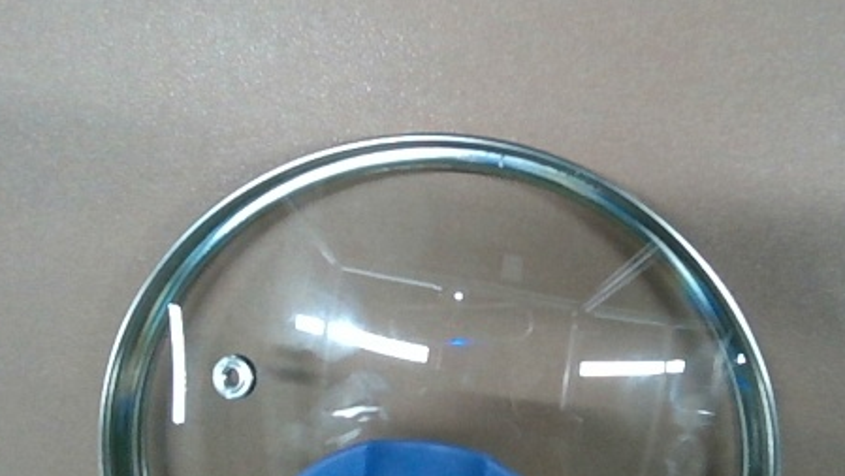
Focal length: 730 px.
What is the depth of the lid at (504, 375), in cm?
18.7
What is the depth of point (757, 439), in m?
0.186
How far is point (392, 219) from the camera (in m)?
0.185
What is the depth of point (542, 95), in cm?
17.9
